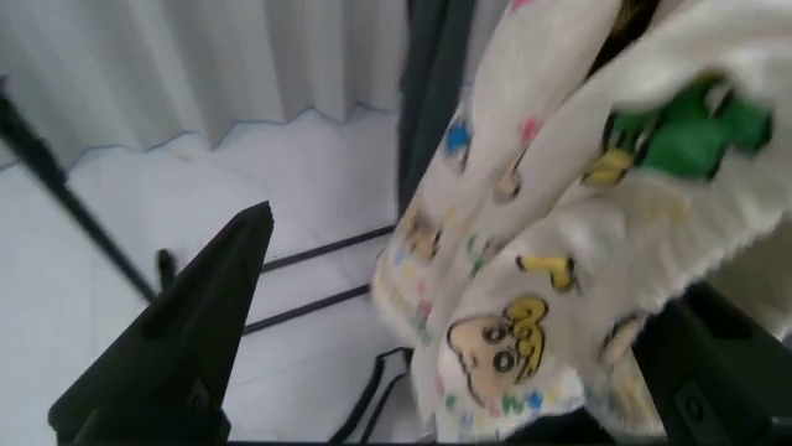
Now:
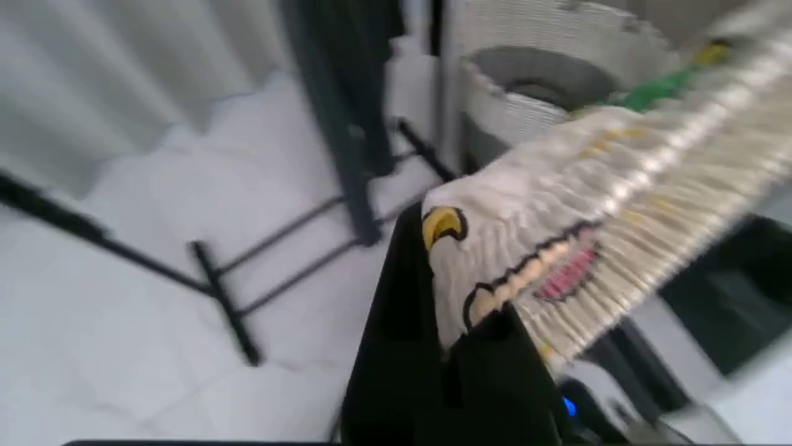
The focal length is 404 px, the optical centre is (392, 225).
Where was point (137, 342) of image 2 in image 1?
[44, 355]
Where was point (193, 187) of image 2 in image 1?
[185, 197]
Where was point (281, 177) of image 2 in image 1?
[286, 210]
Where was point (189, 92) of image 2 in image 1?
[217, 102]
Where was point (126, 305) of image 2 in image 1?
[52, 306]
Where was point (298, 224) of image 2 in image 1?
[291, 262]
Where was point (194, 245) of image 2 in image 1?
[162, 253]
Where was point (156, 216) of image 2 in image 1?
[132, 215]
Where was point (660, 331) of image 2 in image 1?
out of view
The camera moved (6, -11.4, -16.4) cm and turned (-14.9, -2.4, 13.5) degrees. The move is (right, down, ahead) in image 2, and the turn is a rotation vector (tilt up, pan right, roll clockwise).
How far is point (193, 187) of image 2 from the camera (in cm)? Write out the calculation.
Match in image 1: (185, 197)
Lens distortion: small
Corrected for the turn = (185, 197) rotated by (14.9, 2.4, -13.5) degrees = (185, 139)
Parallax in y = 139 - 187 = -48 px
Pixels from centre = 139 - 225 = -86 px
Depth = (focal length · move down - pixels from centre · move ahead) / parallax = (404 · (-11.4) - (-86) · (-16.4)) / (-48) = (-4605.6 - 1410.4) / (-48) = -6016 / (-48) = 125.3 cm
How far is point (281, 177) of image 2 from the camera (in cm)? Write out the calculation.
Match in image 1: (286, 210)
Lens distortion: small
Corrected for the turn = (286, 210) rotated by (14.9, 2.4, -13.5) degrees = (287, 128)
Parallax in y = 128 - 177 = -49 px
Pixels from centre = 128 - 225 = -97 px
Depth = (focal length · move down - pixels from centre · move ahead) / parallax = (404 · (-11.4) - (-97) · (-16.4)) / (-49) = (-4605.6 - 1590.8) / (-49) = -6196.4 / (-49) = 126.5 cm
